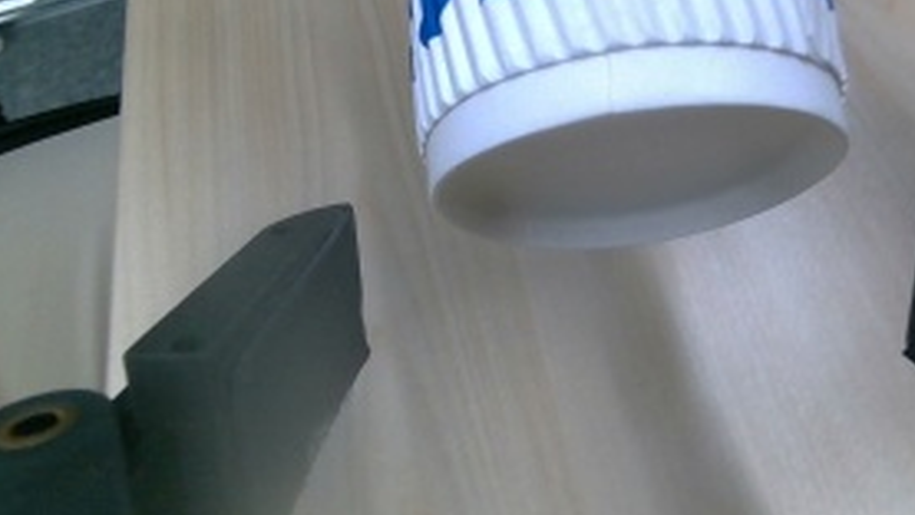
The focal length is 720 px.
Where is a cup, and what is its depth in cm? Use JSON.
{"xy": [625, 61], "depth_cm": 7.3}
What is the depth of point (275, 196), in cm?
20.3
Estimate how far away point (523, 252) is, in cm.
18.8
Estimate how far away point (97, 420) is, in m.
0.060
